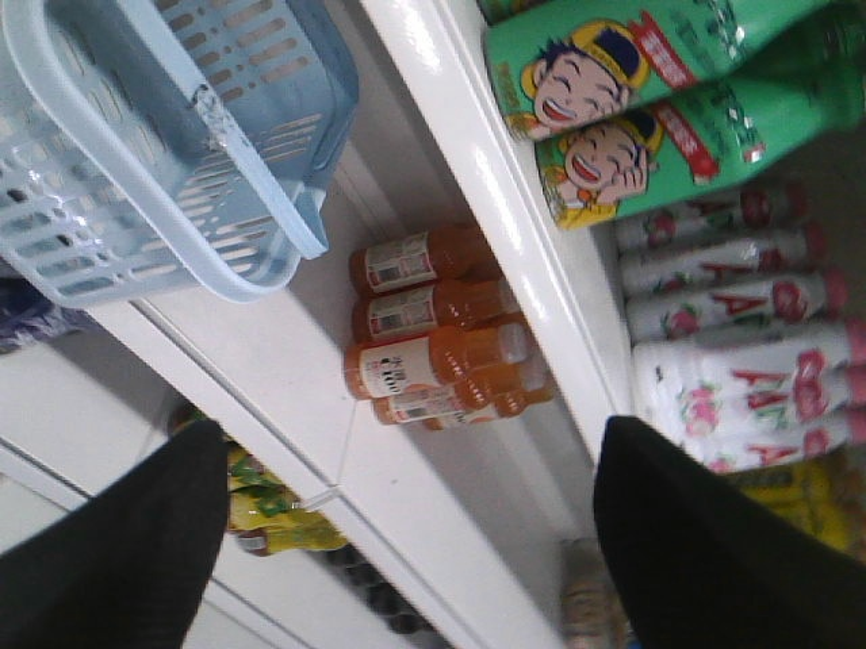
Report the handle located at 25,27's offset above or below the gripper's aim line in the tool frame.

7.5 centimeters up

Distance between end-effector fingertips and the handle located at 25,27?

27.5 centimeters

